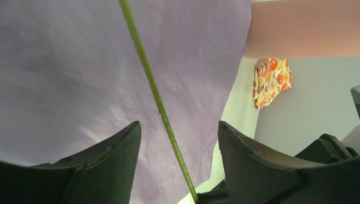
Test item: indicate whether the vase at 305,29 is located left or right of the gripper.
Right
Would a 370mm advance of the TCP along its approach vector fall short of the vase at 305,29? Answer yes or no.
No
